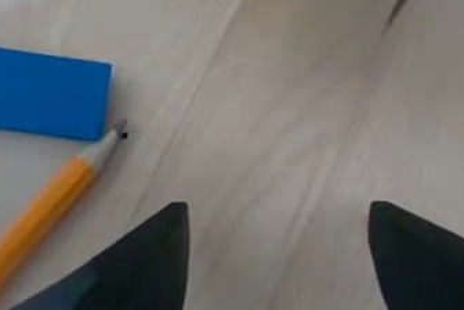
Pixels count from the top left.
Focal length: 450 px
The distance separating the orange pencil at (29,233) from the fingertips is 6.1 centimeters.
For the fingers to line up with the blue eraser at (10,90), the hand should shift 6.9 centimeters left.
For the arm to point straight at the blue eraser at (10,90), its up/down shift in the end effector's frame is 2.9 centimeters up.
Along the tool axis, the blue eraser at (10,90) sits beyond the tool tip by 1.6 centimeters.
